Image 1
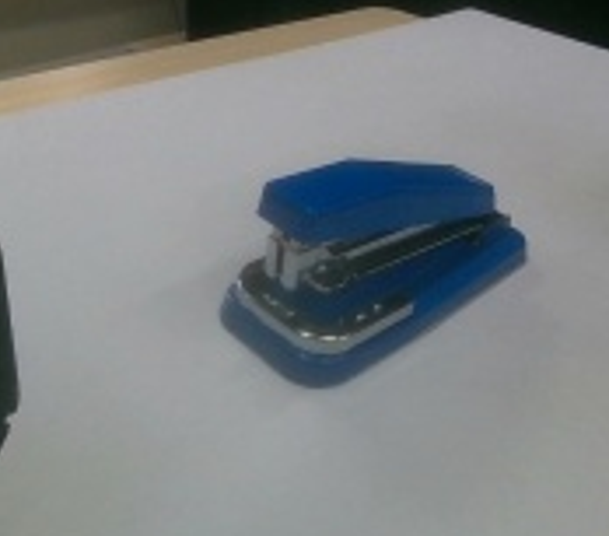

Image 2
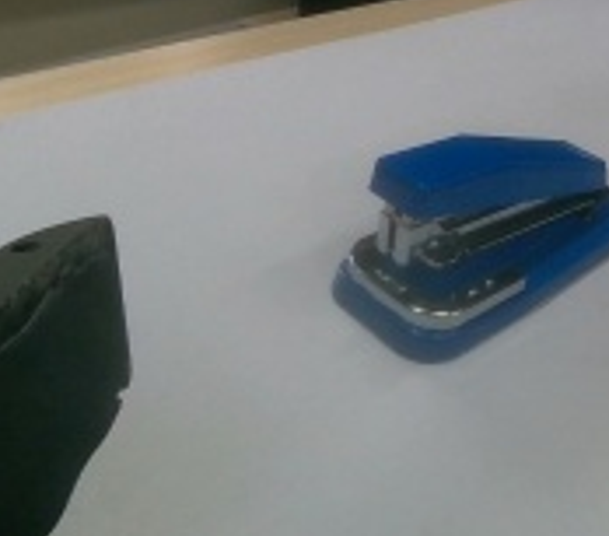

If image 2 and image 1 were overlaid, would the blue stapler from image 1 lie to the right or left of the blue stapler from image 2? Left.
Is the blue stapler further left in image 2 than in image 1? No.
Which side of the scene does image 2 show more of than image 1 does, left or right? Left.
